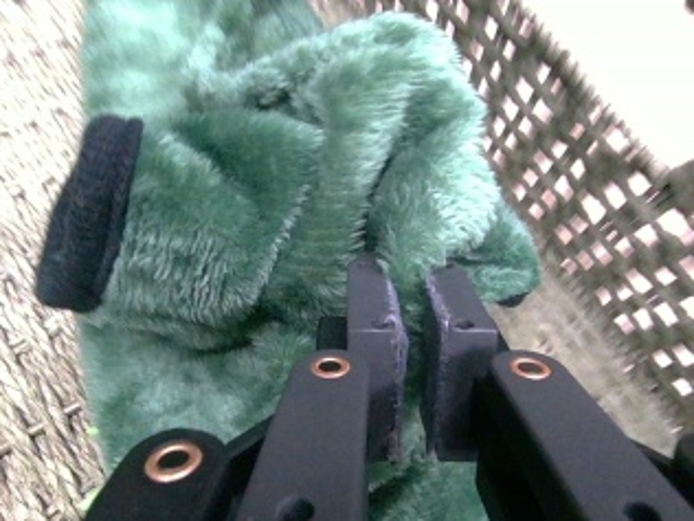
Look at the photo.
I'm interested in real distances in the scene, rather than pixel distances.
Prompt: Next, the distance between the point at [684, 247] and the point at [260, 45].
Response: About 154 millimetres.

Prompt: Please give distance of the point at [583, 64] from the point at [504, 135].
Response: About 41 millimetres.

Prompt: Camera-to-point at [504, 135] range?
Response: About 173 millimetres.

Prompt: What's the depth to the point at [655, 192]?
Response: About 131 millimetres.

